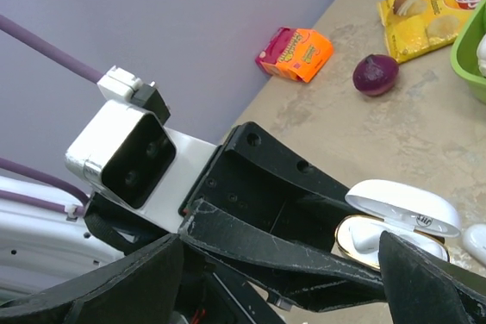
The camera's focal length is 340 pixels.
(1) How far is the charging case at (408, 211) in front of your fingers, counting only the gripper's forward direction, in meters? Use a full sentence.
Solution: To be level with the charging case at (408, 211), the gripper must still advance 0.008m.
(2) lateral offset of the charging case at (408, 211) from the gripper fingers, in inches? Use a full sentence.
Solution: The left-right offset of the charging case at (408, 211) with respect to the end effector is 2.2in to the right.
